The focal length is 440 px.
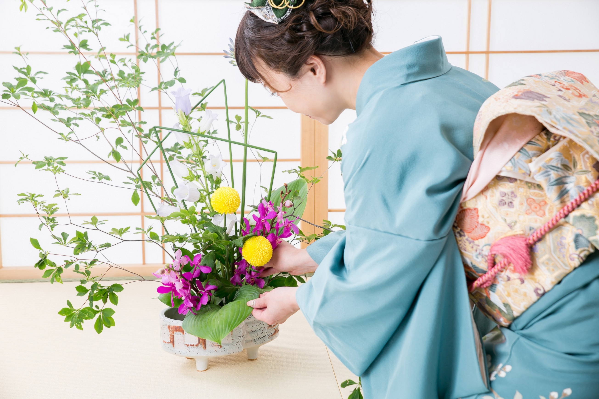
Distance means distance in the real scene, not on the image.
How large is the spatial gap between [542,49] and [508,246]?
2448 mm

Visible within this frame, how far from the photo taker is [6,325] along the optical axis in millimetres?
1643

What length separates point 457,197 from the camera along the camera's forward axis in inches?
24.9

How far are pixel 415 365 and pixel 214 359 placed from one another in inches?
33.9

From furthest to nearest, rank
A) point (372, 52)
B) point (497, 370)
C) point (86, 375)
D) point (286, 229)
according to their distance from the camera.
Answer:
point (86, 375) > point (286, 229) > point (372, 52) > point (497, 370)

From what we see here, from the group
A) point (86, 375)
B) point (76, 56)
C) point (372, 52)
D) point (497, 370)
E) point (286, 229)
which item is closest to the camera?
point (497, 370)

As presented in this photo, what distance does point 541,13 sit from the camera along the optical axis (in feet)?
8.16

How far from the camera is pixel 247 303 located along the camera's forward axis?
0.99m

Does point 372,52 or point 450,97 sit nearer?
point 450,97

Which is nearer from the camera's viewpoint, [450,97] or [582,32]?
[450,97]

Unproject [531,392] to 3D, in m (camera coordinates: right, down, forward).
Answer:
(0.32, 0.26, 0.60)

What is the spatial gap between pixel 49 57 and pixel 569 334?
263 centimetres

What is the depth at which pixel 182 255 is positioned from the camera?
1.06 m

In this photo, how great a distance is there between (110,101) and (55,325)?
1.21 meters

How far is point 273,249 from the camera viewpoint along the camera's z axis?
1068mm

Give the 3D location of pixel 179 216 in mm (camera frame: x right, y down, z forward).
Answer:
(-259, 36, 958)

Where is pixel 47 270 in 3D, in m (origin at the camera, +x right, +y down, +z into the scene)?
(-0.62, 0.17, 1.09)

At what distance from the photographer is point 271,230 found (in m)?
1.05

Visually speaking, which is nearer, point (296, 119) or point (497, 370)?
point (497, 370)

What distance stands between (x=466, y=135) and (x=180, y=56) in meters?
2.14

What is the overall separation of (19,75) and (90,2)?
52 cm

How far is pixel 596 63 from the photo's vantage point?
2553 millimetres

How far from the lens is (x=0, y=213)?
8.02ft
